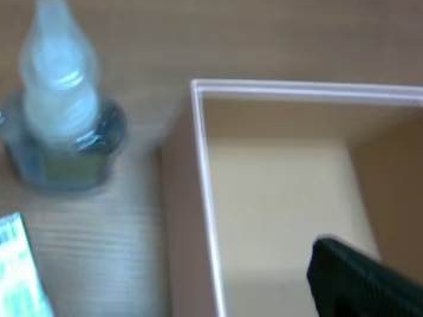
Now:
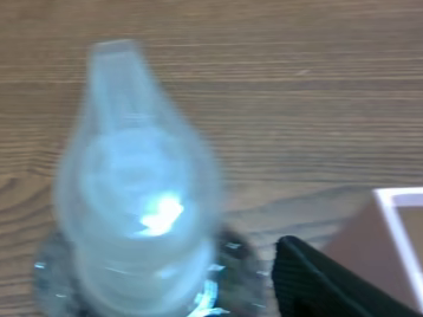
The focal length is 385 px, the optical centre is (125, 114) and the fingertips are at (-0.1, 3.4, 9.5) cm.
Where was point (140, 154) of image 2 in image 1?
[61, 50]
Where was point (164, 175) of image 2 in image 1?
[72, 60]
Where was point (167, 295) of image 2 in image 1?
[73, 117]
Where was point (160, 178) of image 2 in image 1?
[70, 61]
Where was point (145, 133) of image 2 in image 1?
[64, 39]
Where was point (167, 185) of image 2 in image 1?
[73, 65]
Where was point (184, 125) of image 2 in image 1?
[82, 37]
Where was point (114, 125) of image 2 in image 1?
[48, 35]
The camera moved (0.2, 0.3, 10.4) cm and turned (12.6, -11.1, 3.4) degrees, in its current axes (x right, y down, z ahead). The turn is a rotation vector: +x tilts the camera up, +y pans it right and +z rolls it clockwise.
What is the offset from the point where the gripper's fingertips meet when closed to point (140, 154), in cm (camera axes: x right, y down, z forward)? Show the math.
Match in image 1: (61, 50)
Lens distortion: small
With the camera's turn undone = (61, 50) rotated by (-12.6, 11.1, -3.4) degrees = (136, 137)
Shift in y = 137 - 154 = -17 px
Pixels from centre = 137 - 114 = 23 px
Depth = (focal length * move down - pixels from centre * move ahead) / shift = (385 * 0.3 - 23 * 10.4) / (-17) = (115.5 - 239.2) / (-17) = -123.7 / (-17) = 7.3 cm
Right of the camera = (x - centre x) * depth / focal length = (140 - 125) * 7.3 / 385 = 0.3 cm
Down from the camera = (y - centre y) * depth / focal length = (154 - 114) * 7.3 / 385 = 0.8 cm
From the fingertips = (right, down, depth) - fingertips = (0.3, 0.8, 7.3) - (-0.1, 3.4, 9.5) = (0.4, -2.6, -2.2) cm
Between the fingers? no
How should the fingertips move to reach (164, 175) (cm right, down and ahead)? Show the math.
Match in image 1: (72, 60)
Lens distortion: small
With the camera's turn undone = (72, 60) rotated by (-12.6, 11.1, -3.4) degrees = (147, 146)
Shift in y = 146 - 175 = -29 px
Pixels from centre = 146 - 114 = 32 px
Depth = (focal length * move down - pixels from centre * move ahead) / shift = (385 * 0.3 - 32 * 10.4) / (-29) = (115.5 - 332.8) / (-29) = -217.3 / (-29) = 7.5 cm
Right of the camera = (x - centre x) * depth / focal length = (164 - 125) * 7.5 / 385 = 0.8 cm
Down from the camera = (y - centre y) * depth / focal length = (175 - 114) * 7.5 / 385 = 1.2 cm
From the fingertips = (right, down, depth) - fingertips = (0.8, 1.2, 7.5) - (-0.1, 3.4, 9.5) = (0.9, -2.2, -2.0) cm
Between the fingers? no
